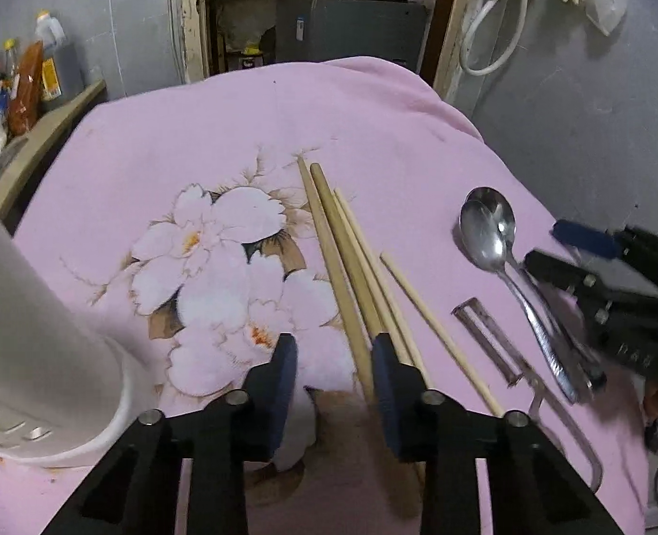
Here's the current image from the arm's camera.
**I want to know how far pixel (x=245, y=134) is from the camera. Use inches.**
8.9 in.

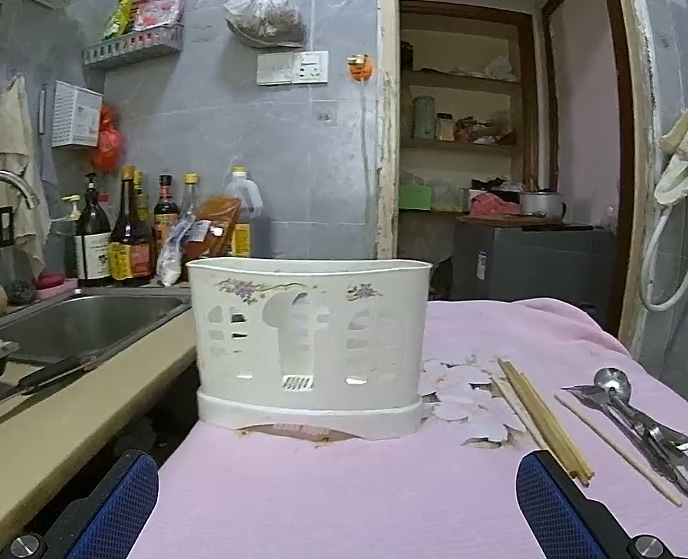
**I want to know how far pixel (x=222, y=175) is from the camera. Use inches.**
39.3 in.

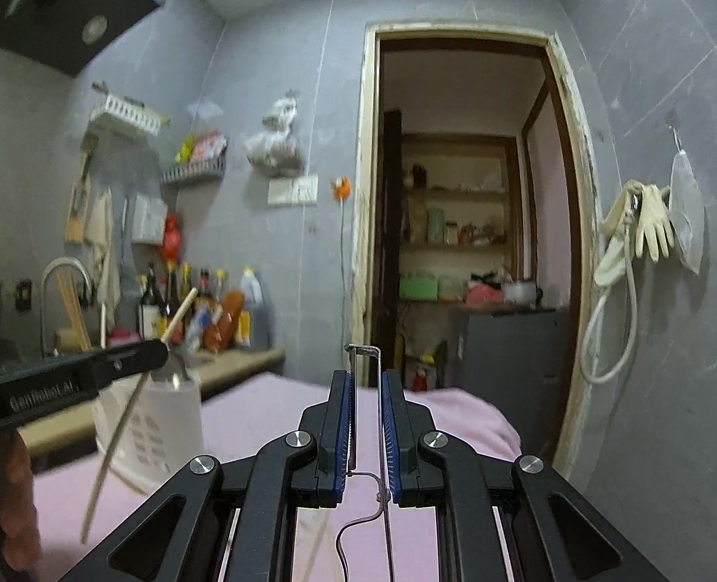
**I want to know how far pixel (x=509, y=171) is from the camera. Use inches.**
74.6 in.

